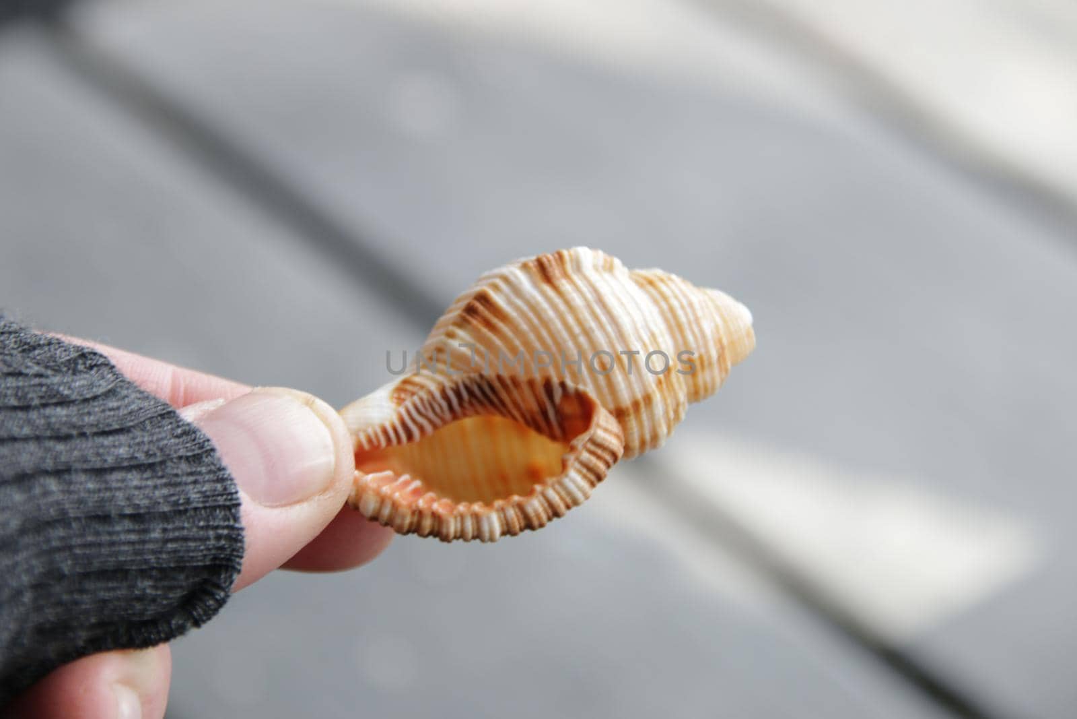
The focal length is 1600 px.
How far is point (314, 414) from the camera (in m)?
0.174
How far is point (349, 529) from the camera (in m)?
0.212
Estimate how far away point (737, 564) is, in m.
0.257
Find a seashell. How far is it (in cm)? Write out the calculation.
Position in the image: (538, 393)
Endpoints: (350, 497), (721, 293)
Size in the image = √((721 − 350)² + (497 − 293)²) = 423 px
True size ≈ 4.7 cm
Distance = focal length × true size ÷ size in the image = 1600 × 4.7 ÷ 423 = 17.8 cm
